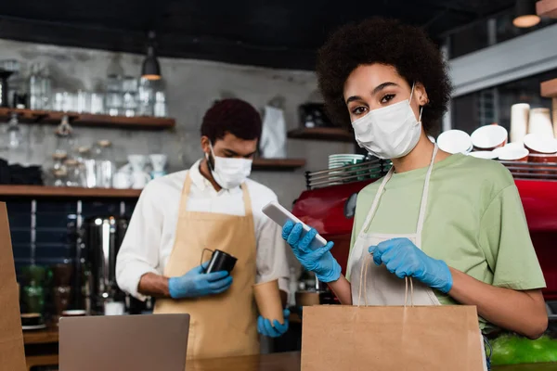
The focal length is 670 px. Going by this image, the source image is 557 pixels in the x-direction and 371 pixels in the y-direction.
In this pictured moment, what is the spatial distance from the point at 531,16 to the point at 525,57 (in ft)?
2.18

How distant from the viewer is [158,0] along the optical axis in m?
3.99

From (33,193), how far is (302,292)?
2007mm

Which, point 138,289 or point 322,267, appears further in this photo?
point 138,289

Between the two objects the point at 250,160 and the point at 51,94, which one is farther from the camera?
the point at 51,94

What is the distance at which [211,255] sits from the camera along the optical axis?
271 cm

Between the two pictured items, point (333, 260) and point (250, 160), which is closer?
point (333, 260)

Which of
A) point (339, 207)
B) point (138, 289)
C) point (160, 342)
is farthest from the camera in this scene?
point (138, 289)

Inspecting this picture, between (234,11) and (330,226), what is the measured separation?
2.51m

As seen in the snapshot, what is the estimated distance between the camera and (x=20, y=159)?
4.48 metres

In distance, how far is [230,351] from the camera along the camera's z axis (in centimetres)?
260

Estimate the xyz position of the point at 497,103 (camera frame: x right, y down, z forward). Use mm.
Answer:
(1484, -558, 4516)

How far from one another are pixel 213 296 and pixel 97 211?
7.40 ft

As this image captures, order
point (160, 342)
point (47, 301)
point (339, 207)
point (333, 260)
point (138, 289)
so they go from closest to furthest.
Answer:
point (160, 342) < point (333, 260) < point (339, 207) < point (138, 289) < point (47, 301)

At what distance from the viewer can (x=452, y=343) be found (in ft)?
3.76

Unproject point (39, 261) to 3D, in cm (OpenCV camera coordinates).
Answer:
(-160, 51, 445)

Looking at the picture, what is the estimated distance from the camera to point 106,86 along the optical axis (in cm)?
470

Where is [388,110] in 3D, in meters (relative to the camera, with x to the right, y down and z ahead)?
(0.25, -0.17, 1.54)

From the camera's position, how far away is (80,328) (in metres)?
1.27

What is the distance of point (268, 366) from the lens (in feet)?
5.97

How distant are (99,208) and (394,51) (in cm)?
344

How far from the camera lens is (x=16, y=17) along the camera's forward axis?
13.7 feet

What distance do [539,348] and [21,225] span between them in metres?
3.59
